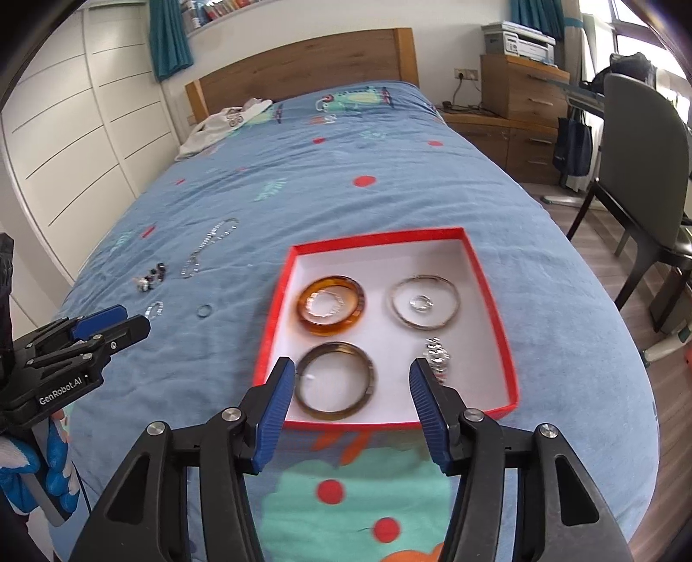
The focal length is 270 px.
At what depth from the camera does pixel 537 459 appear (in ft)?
0.169

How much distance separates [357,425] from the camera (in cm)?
16.9

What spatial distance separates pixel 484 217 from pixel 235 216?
17.03 inches

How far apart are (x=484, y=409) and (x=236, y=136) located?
144.7 centimetres

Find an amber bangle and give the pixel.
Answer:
[330,309]

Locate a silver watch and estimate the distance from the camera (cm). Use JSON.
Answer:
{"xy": [437, 359], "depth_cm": 22.0}

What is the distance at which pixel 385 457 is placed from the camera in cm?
17.7

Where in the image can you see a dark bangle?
[336, 381]

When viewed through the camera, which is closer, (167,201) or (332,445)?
(332,445)

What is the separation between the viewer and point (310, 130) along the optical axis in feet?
2.805

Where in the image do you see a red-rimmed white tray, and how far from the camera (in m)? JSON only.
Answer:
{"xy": [382, 238], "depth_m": 0.297}

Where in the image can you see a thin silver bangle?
(423, 303)

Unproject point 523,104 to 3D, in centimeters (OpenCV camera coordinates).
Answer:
(98.7, -109.8, 100.1)

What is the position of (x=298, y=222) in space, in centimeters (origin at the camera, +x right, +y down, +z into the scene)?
(-8.5, -11.3, 40.3)

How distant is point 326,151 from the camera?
0.639 m

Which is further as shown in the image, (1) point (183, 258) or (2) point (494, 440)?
(1) point (183, 258)

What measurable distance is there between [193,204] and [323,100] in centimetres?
96.7

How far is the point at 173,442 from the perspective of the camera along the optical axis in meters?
0.061

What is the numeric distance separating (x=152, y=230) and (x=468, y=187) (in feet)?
2.344

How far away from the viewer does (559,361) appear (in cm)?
18.8

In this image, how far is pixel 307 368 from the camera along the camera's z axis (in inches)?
9.47

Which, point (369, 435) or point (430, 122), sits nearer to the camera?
point (369, 435)
